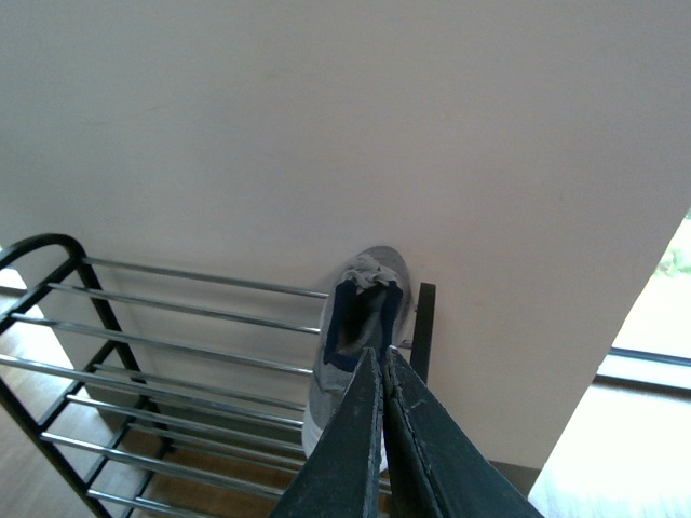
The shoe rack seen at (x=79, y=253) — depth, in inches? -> 22.2 in or so.
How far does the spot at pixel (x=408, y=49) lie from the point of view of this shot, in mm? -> 392 mm from the camera.
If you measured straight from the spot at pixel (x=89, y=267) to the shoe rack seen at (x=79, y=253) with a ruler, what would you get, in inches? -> ~1.2 in
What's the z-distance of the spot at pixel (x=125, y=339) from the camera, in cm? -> Depth: 59.7 cm.
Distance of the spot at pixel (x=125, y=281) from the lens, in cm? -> 61.6 cm or so.
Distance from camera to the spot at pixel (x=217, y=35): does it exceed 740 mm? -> no
